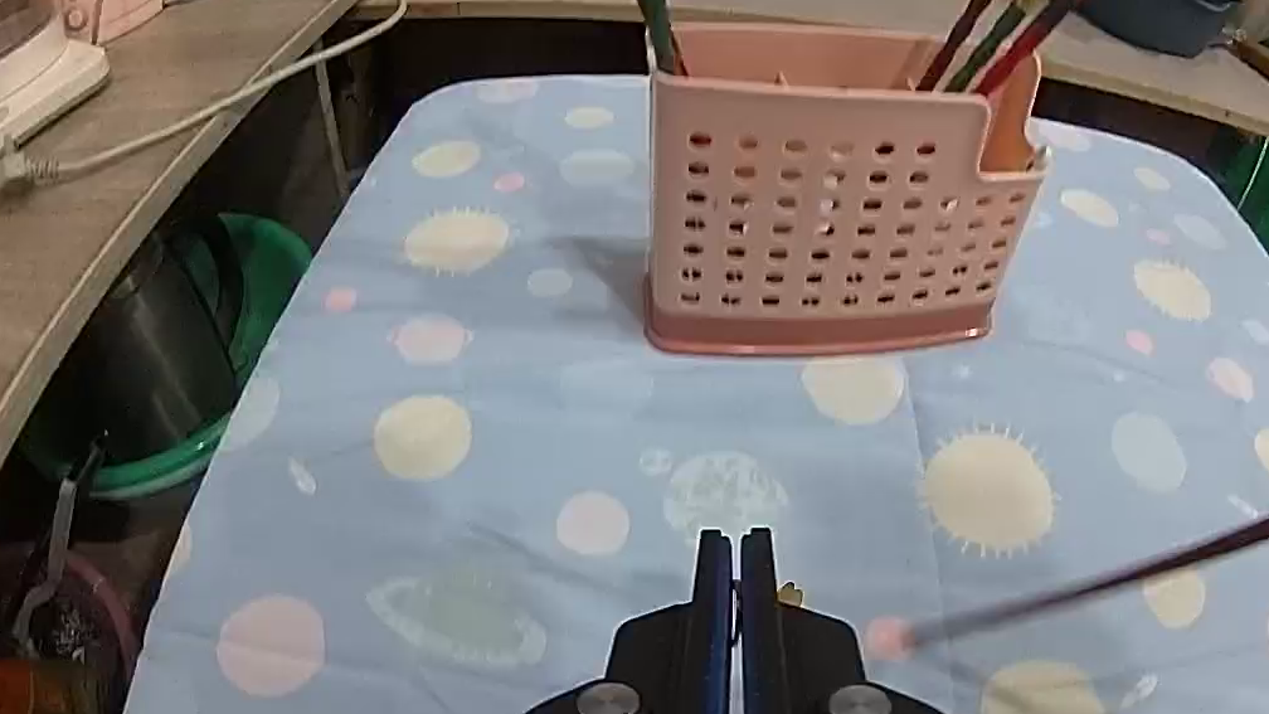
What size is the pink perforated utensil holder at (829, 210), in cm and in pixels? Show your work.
Actual span ≈ 15.8 cm
Edges: (843, 351), (851, 30)
Span in pixels = √((851 - 843)² + (351 - 30)²) = 321 px
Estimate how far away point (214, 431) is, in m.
0.493
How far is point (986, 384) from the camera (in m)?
0.381
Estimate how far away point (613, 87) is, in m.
0.573
